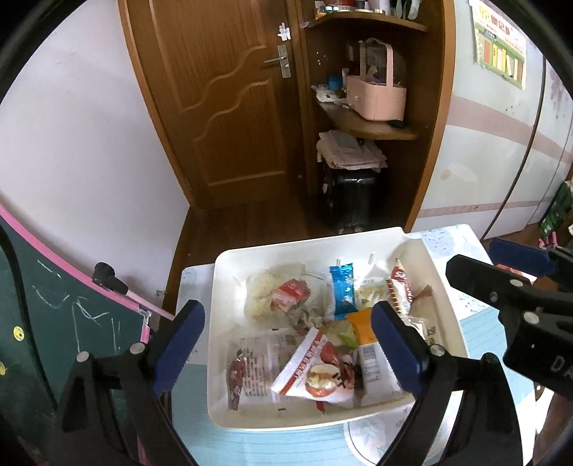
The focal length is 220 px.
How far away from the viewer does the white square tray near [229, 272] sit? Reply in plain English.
Somewhere near 334 mm.
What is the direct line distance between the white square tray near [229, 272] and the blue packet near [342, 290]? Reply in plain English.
Roughly 172 mm in a straight line.
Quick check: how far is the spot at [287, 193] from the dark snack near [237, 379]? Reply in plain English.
I get 1387 mm.
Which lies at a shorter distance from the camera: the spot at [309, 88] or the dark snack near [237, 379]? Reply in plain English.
The dark snack near [237, 379] is closer to the camera.
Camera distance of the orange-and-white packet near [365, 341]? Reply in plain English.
The depth is 236 mm.
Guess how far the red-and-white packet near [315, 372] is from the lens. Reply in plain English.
Somewhere near 214 mm.
